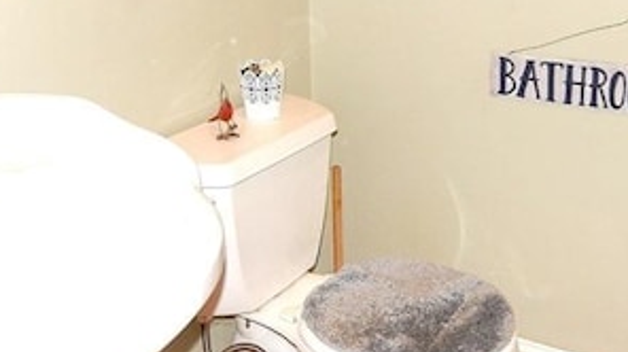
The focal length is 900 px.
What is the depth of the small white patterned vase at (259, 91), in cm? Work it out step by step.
Endpoints: (262, 59), (262, 123)
Actual size ≈ 13.0 cm
Size in the image = 123 - 59 = 64 px
Depth = focal length · actual size / size in the image = 900 · 13.0 / 64 = 182.8 cm
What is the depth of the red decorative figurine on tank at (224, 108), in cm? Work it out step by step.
Endpoints: (221, 84), (236, 137)
Actual size ≈ 10.9 cm
Size in the image = √((236 - 221)² + (137 - 84)²) = 55 px
Depth = focal length · actual size / size in the image = 900 · 10.9 / 55 = 178.4 cm
